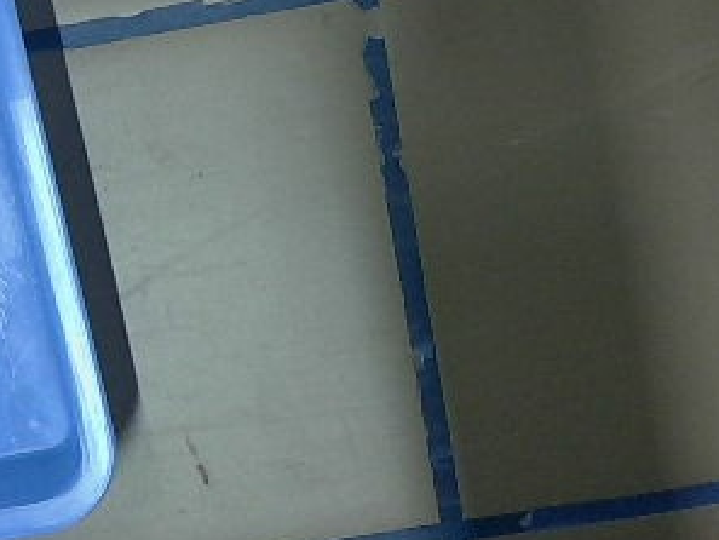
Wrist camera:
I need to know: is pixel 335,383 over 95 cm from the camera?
no

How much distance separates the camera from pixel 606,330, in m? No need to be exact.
It's about 0.48 m away.

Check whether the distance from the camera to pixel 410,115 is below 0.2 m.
no

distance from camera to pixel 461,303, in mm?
Roughly 474 mm from the viewpoint.

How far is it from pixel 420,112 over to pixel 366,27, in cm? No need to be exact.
Straight line: 4 cm.

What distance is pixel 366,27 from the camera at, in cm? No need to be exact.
44 cm, roughly.

